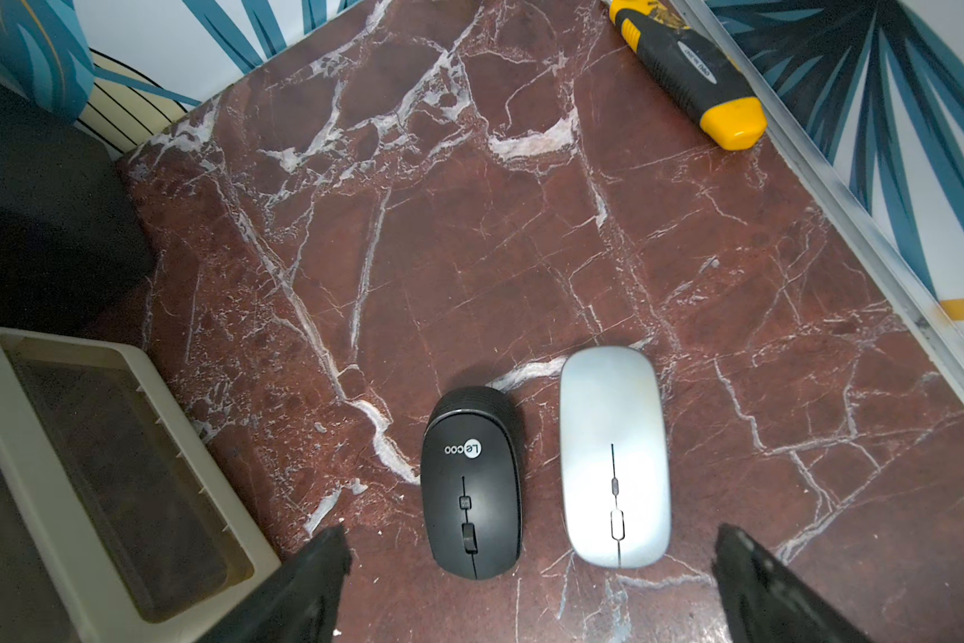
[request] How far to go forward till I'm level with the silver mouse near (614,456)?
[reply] Estimated 0.089 m.
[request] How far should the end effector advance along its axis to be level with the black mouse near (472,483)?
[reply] Approx. 0.086 m.
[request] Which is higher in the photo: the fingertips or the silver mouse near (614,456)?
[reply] In the photo, the silver mouse near (614,456) appears higher than the fingertips.
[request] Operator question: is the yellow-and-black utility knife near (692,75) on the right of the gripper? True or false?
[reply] True
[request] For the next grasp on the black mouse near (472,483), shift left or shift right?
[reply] Left, I think.
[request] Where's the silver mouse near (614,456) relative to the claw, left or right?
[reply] I'd say right.
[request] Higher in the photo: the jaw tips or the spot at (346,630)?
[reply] The jaw tips are higher in the photo.
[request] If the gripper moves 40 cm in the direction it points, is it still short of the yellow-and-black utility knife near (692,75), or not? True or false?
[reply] False
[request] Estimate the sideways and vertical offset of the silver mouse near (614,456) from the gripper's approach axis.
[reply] To line the gripper up with the silver mouse near (614,456) in its own frame, it should move 0.044 m right and 0.057 m down.
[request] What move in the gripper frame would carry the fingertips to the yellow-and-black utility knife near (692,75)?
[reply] You'd move 0.101 m right, 0.116 m up and 0.216 m forward.
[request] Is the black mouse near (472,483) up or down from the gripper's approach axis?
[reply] In the end effector's frame, pointing straight at the black mouse near (472,483) requires the gripper to move down.
